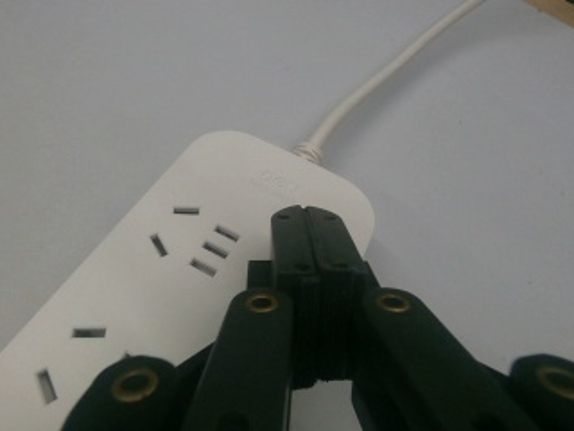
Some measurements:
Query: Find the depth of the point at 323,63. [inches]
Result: 8.8 inches
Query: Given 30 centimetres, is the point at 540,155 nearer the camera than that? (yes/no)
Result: yes
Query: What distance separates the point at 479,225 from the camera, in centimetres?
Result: 17.7 centimetres
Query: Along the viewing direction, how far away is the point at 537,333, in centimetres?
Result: 15.2 centimetres
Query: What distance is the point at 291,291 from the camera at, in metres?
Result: 0.075 metres
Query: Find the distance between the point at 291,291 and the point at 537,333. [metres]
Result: 0.124 metres
